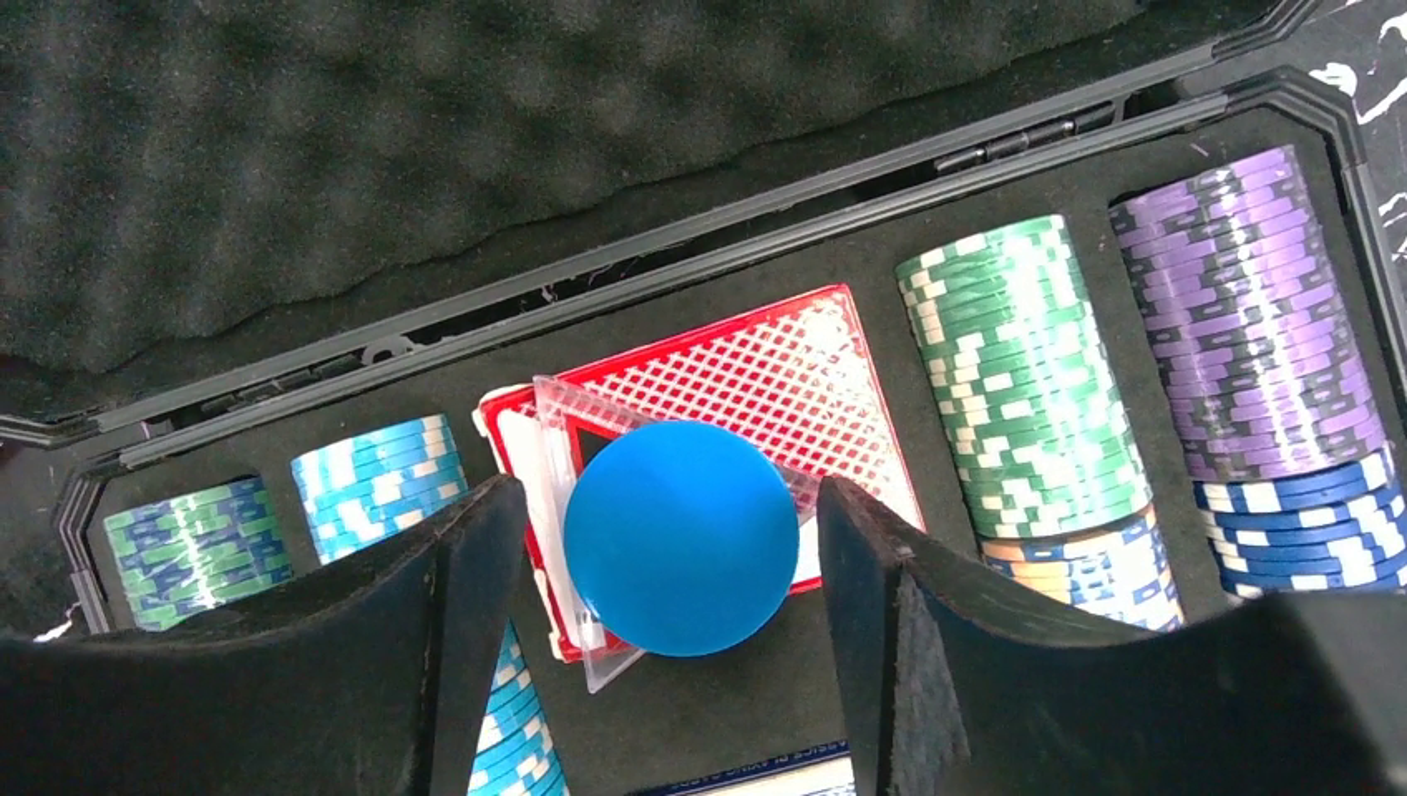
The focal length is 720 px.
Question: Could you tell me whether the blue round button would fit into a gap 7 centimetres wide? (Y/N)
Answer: Y

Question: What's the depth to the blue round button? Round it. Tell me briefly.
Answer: It's roughly 15 centimetres from the lens.

